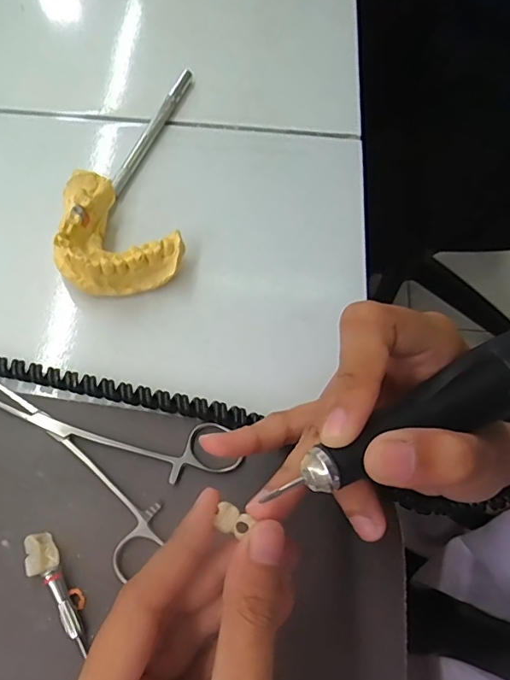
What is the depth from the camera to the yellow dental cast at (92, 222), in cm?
26.7
